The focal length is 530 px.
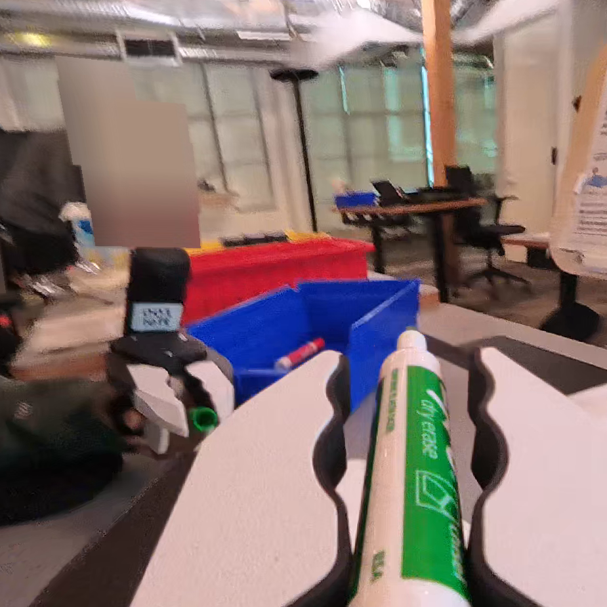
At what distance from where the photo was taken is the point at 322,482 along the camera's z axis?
8.6 centimetres

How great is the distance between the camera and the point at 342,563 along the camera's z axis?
0.224 ft

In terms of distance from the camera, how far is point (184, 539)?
0.077 meters

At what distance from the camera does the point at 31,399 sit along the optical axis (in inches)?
21.86

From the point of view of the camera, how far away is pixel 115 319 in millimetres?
1155

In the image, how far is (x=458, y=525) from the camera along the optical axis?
0.075 meters

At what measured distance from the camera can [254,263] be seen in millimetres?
1039

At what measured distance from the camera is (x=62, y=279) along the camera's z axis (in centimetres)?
159.6
